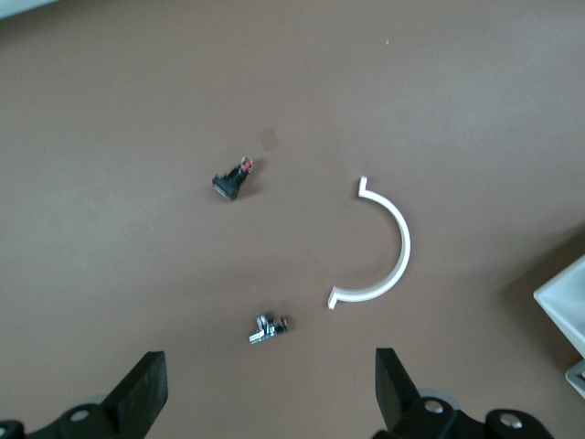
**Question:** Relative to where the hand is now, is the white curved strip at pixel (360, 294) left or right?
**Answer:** right

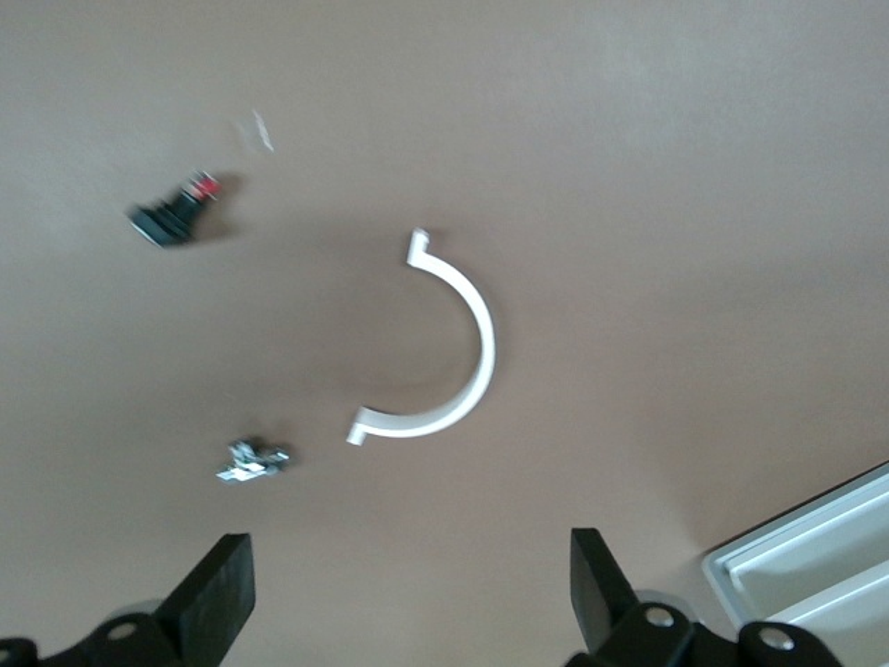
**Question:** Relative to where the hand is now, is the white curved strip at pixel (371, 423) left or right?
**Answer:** left

